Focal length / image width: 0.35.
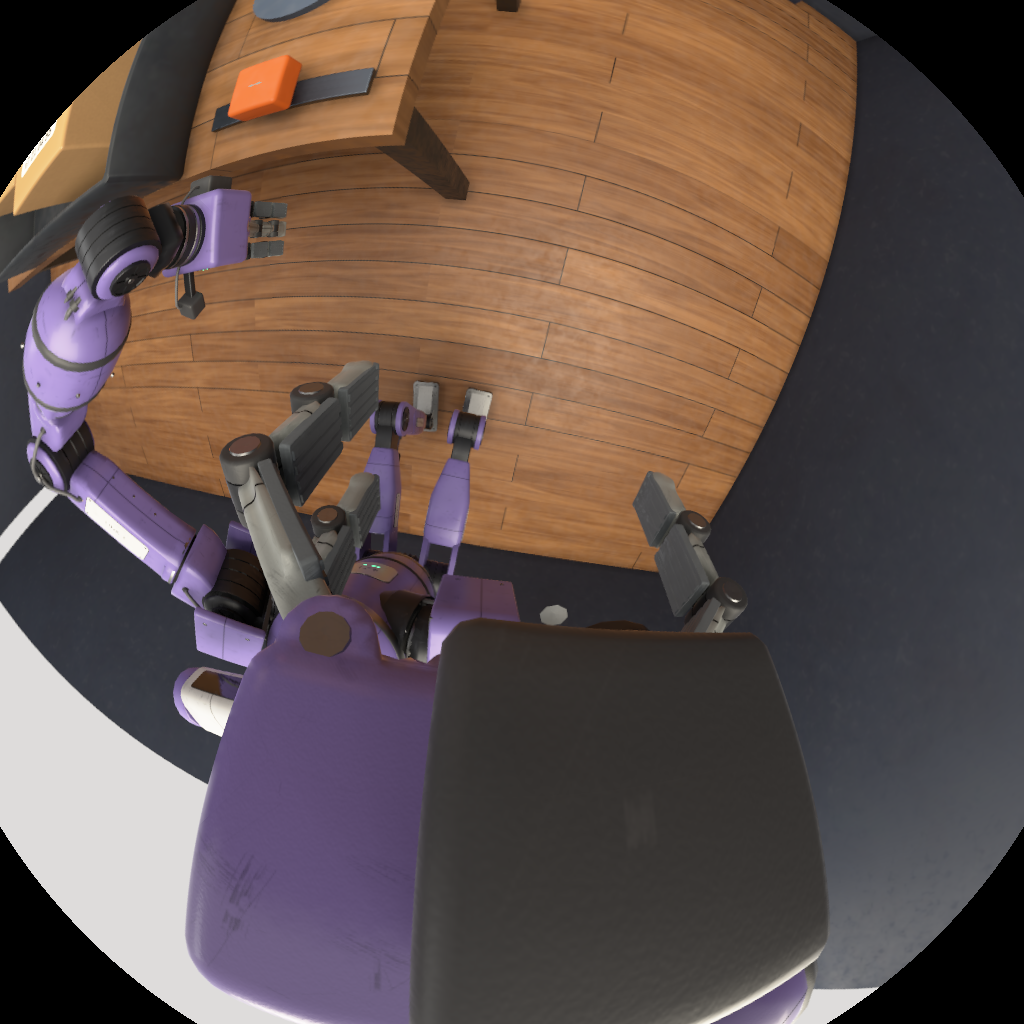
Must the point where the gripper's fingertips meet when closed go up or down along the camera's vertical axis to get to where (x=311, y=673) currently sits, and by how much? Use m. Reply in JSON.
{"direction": "down", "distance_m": 0.038}

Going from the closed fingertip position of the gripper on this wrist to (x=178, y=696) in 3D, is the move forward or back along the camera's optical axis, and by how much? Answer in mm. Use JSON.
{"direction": "forward", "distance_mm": 111}

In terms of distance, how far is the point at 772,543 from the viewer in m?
1.209

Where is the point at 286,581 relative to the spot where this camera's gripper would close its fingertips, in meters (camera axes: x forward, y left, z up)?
(-0.099, 0.040, -0.030)

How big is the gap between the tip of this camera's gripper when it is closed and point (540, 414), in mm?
1276

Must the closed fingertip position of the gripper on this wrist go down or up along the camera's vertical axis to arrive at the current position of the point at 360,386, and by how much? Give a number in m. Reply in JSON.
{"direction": "up", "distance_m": 0.025}

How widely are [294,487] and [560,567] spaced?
1.775 metres

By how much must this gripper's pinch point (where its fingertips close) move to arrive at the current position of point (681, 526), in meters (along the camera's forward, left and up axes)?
(-0.025, -0.064, -0.024)

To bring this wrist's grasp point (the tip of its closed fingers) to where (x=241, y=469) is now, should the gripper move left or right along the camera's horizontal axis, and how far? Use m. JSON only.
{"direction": "left", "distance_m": 0.063}

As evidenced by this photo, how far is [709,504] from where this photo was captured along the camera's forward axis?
161.3cm

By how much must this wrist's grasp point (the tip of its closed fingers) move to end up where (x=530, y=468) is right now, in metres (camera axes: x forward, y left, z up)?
(1.375, -0.078, 0.166)

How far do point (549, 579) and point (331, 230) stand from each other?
1.772 metres

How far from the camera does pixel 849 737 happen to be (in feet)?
1.961

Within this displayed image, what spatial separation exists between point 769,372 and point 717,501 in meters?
0.685

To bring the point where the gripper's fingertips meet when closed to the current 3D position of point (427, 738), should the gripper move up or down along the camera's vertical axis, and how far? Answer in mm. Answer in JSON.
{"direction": "down", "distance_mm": 44}

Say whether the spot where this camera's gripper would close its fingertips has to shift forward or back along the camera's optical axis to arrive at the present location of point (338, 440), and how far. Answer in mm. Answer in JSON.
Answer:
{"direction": "back", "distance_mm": 49}

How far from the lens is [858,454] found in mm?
805

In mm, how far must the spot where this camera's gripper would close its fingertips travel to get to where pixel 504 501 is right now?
1489

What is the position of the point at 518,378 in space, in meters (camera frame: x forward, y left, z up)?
(1.283, -0.024, 0.495)

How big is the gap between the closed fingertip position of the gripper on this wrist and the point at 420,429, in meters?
1.031
